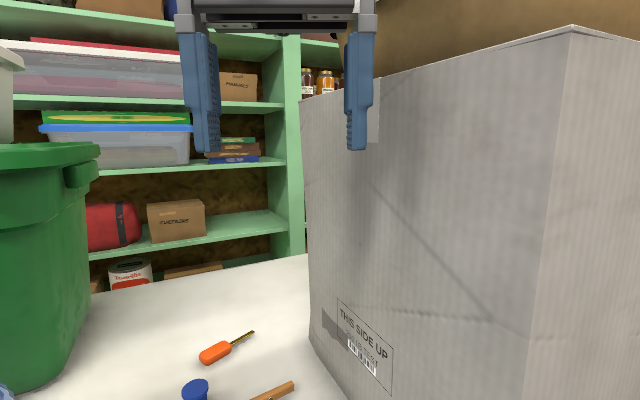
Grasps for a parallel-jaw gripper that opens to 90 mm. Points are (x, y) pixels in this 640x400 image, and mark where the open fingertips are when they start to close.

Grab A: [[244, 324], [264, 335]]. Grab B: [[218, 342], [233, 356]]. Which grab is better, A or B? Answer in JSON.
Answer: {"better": "B", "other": "slips"}

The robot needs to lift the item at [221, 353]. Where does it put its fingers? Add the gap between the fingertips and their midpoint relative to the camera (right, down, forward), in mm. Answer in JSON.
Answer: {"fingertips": [[195, 365], [248, 343]], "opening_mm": 87, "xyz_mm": [-156, 249, 506]}

